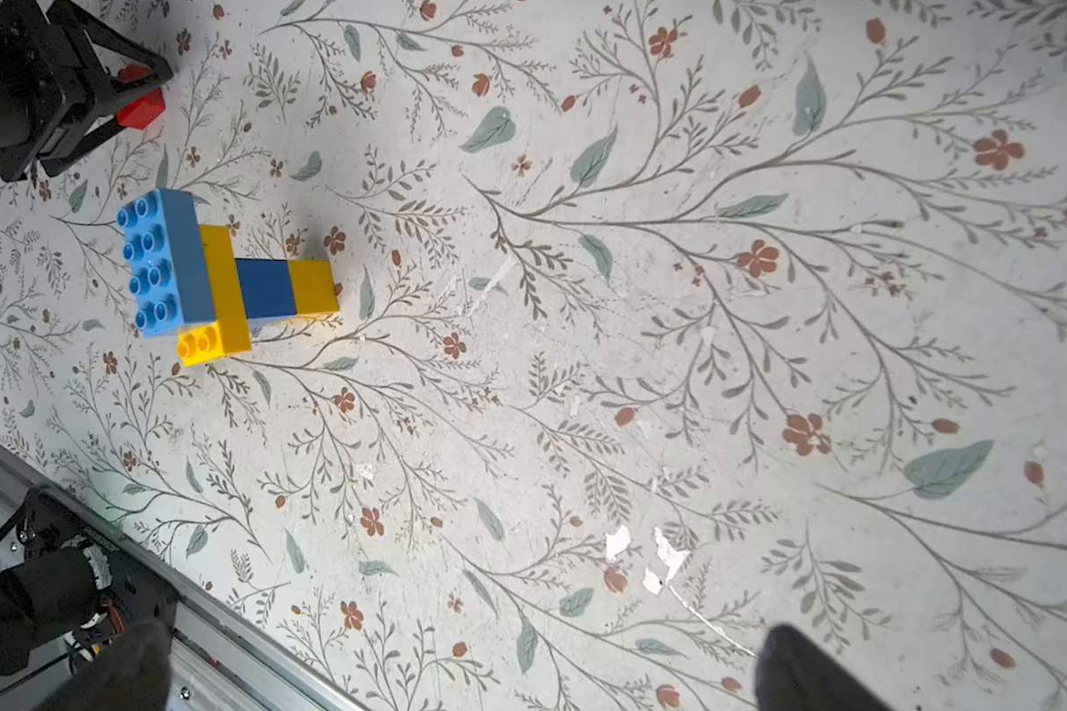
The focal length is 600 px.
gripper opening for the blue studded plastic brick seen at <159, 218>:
3.7 centimeters
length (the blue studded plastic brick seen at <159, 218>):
6.4 centimeters
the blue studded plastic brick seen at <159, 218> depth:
28.8 centimeters
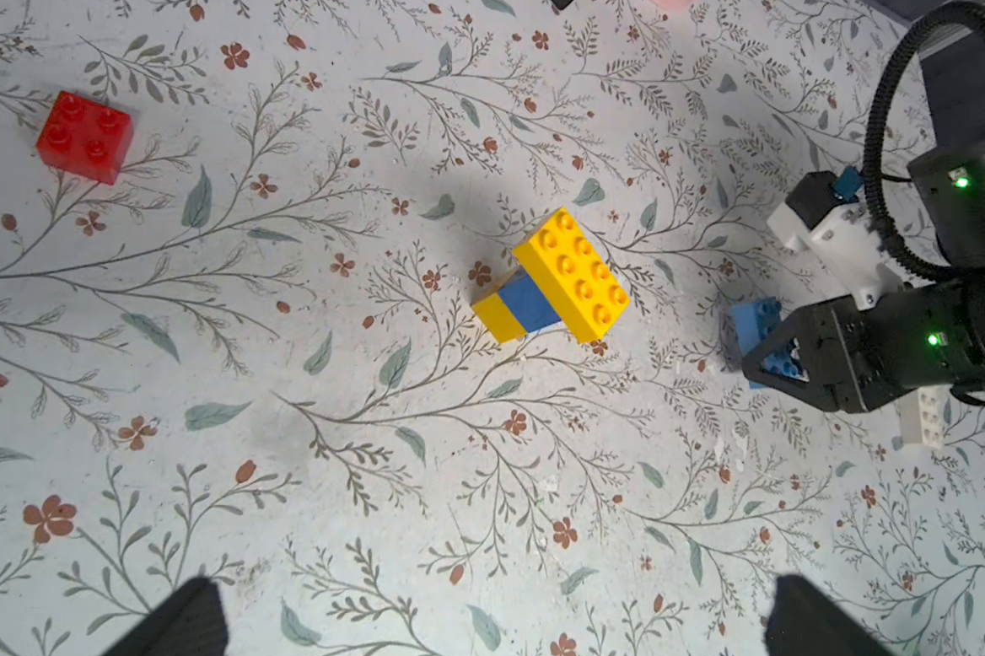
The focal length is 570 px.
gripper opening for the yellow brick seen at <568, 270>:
3.7 centimeters
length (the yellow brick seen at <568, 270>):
6.3 centimeters
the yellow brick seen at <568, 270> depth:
29.8 centimeters
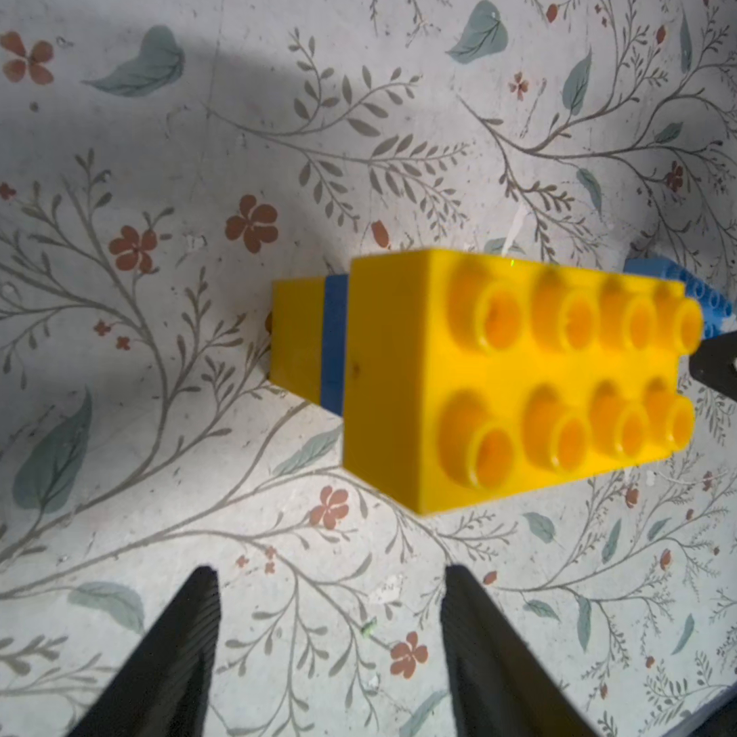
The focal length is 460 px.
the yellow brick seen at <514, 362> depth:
6.1 centimeters
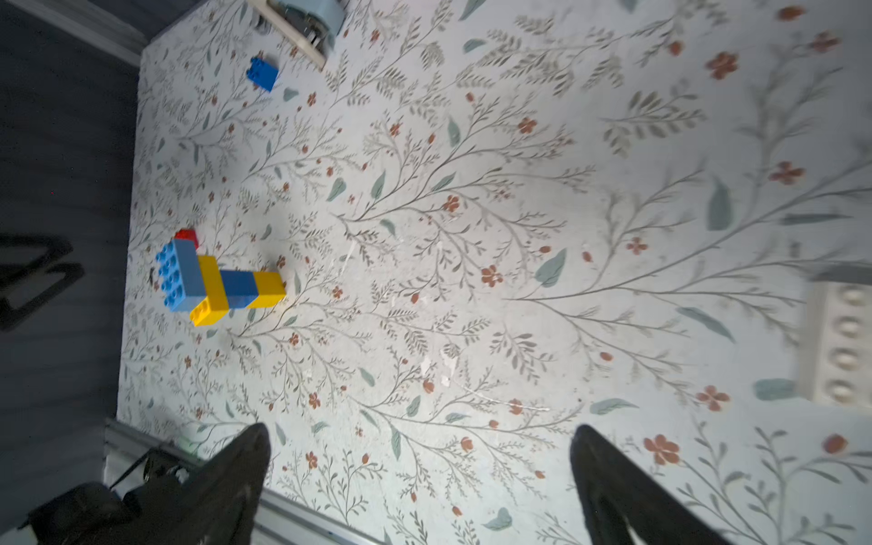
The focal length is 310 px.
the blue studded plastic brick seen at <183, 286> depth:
29.6 centimeters
